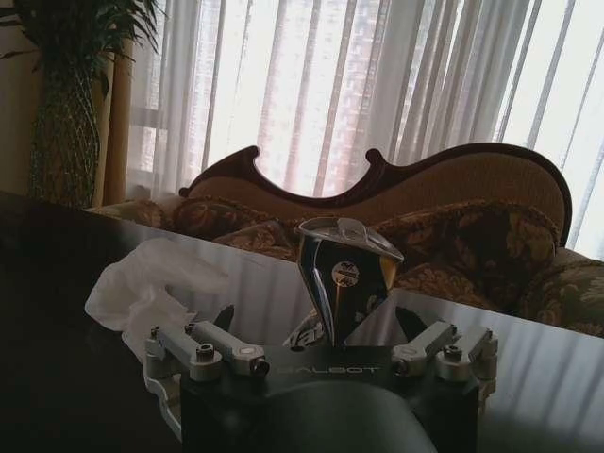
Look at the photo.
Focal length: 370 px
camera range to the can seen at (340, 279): 165 millimetres.
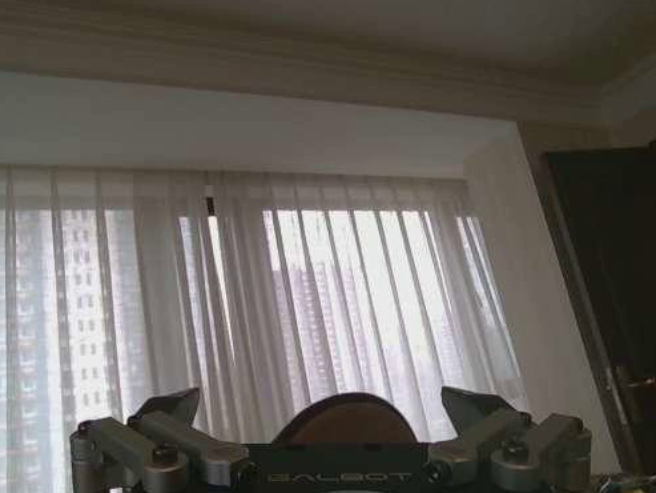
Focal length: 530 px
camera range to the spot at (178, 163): 2519 millimetres.
